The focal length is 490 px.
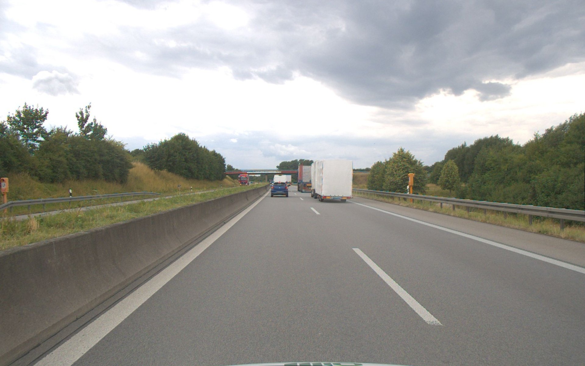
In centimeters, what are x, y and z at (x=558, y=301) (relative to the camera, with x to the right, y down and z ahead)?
(340, 151, 642)

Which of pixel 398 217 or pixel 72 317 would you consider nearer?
pixel 72 317

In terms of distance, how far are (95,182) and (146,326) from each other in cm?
5671

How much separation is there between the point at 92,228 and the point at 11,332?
3092 mm

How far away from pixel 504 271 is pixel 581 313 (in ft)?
8.96

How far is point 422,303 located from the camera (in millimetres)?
6307

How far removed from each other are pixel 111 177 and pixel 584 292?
61342 millimetres

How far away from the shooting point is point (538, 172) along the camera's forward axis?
166 ft

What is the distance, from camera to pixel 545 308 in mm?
6085

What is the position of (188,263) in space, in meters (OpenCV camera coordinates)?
(-2.03, 1.48, 9.19)

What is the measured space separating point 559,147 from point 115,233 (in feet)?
197

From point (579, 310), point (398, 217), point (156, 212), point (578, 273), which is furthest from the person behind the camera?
point (398, 217)

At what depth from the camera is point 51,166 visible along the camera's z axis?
46312mm

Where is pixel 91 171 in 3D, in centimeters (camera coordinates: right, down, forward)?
(-2359, -97, 5635)

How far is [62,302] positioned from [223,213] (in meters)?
14.3

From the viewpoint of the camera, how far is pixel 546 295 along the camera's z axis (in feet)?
22.4

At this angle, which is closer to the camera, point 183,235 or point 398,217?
point 183,235

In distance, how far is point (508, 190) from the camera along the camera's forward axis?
5185 cm

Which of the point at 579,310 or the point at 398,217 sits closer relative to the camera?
the point at 579,310

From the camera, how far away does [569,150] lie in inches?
2059

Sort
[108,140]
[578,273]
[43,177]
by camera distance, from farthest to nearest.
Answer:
[108,140], [43,177], [578,273]

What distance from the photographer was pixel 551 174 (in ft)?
151

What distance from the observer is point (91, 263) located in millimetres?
6301
